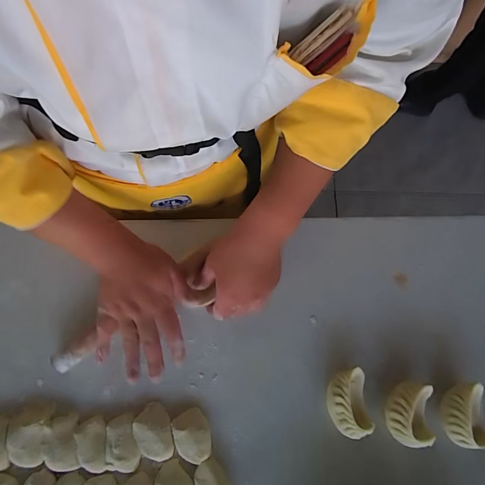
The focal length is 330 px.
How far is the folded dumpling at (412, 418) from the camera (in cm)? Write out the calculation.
Edge pixels: (410, 381), (410, 448)
Real span ≈ 7.3 cm
Span in the image = 448 − 381 = 67 px
Depth = focal length × real span / span in the image = 330 × 7.3 / 67 = 36.0 cm
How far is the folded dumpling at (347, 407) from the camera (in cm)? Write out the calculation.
Edge pixels: (342, 370), (356, 440)
Real span ≈ 7.9 cm
Span in the image = √((356 − 342)² + (440 − 370)²) = 71 px
Depth = focal length × real span / span in the image = 330 × 7.9 / 71 = 36.7 cm
